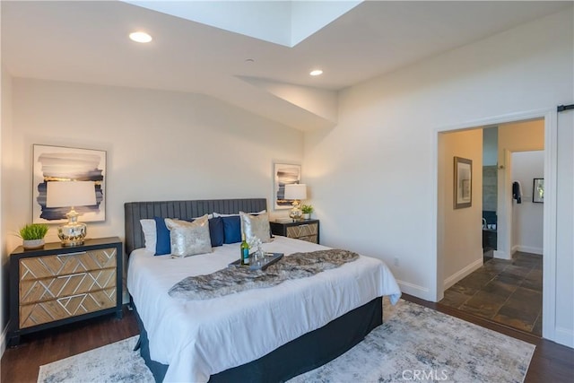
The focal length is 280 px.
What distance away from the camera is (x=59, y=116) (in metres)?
3.10

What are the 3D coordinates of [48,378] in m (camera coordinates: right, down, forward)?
(-1.82, 1.43, 2.13)

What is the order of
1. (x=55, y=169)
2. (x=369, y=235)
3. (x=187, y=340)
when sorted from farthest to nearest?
(x=369, y=235)
(x=55, y=169)
(x=187, y=340)

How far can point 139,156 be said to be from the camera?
11.8 feet

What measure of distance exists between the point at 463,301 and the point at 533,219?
3.91 m

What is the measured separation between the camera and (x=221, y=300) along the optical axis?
1.88 meters

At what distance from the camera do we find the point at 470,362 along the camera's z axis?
232cm

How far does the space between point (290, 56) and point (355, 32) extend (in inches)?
29.3

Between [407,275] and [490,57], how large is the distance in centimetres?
279

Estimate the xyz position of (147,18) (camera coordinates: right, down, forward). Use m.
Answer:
(-1.08, -1.34, 2.16)

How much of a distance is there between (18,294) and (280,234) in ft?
10.2

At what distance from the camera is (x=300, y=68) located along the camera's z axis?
343cm

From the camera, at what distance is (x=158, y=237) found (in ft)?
10.4

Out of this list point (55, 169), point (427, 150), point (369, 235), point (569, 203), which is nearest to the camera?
point (569, 203)

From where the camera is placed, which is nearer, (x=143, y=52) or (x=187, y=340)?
(x=187, y=340)

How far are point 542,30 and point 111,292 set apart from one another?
511 centimetres

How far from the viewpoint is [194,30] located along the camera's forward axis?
2.37 meters

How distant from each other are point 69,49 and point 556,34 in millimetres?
4489

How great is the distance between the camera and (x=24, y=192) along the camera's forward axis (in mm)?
2889

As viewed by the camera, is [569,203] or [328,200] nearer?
[569,203]

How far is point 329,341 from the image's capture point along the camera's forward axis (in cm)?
235

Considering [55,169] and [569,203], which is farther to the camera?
[55,169]

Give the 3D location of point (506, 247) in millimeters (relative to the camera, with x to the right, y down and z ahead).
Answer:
(4323, 1096, 5500)
